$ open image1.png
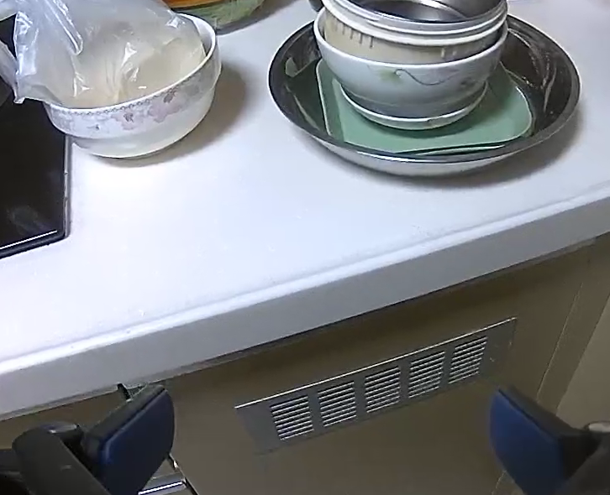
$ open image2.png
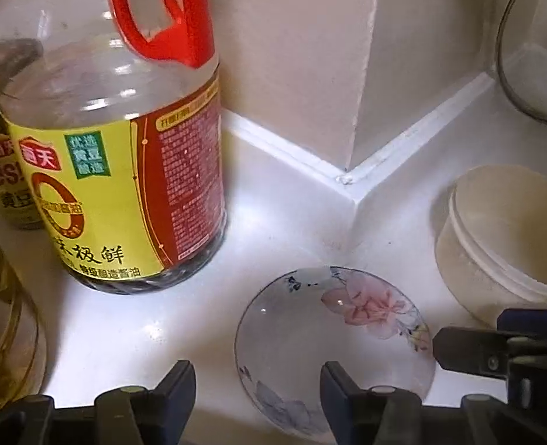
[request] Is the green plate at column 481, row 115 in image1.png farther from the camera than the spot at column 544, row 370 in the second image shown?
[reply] yes
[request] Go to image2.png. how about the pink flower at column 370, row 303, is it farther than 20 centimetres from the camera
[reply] yes
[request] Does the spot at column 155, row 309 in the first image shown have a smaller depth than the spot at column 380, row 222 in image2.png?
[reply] no
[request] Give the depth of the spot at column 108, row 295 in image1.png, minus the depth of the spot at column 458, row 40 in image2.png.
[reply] 6.8 centimetres
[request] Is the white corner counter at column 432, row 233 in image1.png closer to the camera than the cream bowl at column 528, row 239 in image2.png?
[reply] no
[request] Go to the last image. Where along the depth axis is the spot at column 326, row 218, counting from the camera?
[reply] 25.5 centimetres
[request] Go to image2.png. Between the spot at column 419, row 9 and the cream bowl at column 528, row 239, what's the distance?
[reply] 19.5 centimetres
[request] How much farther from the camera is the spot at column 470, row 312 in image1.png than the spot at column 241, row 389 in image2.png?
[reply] 23.3 centimetres
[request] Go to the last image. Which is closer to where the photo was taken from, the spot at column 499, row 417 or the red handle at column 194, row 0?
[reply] the spot at column 499, row 417
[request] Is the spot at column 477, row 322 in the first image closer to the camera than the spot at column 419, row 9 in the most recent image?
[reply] no
